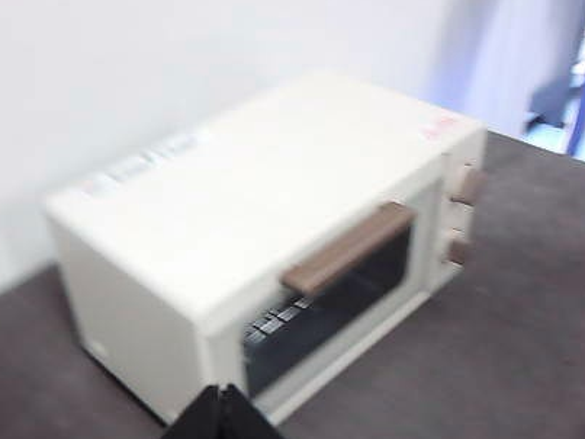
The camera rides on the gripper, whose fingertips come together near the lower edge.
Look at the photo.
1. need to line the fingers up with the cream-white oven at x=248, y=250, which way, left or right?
The cream-white oven at x=248, y=250? right.
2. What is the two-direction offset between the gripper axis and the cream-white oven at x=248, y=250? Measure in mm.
You'd move 20 mm right and 84 mm down.
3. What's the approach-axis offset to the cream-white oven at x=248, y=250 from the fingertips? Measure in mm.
359 mm forward.
